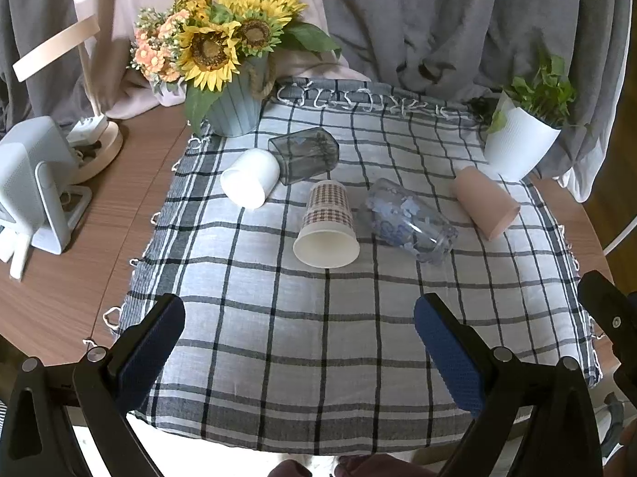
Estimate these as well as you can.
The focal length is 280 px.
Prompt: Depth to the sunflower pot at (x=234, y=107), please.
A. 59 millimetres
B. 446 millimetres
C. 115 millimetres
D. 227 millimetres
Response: B.

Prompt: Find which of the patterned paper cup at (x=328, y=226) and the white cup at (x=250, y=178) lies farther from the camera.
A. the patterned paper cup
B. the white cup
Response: B.

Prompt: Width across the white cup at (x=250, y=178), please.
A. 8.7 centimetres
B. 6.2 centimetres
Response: A.

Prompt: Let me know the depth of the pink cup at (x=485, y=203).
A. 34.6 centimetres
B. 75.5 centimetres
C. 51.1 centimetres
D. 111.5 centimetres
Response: A.

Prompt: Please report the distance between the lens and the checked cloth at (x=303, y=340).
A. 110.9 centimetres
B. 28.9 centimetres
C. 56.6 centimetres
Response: B.

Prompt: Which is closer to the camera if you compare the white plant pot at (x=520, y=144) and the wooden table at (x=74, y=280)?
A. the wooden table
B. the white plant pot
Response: A.

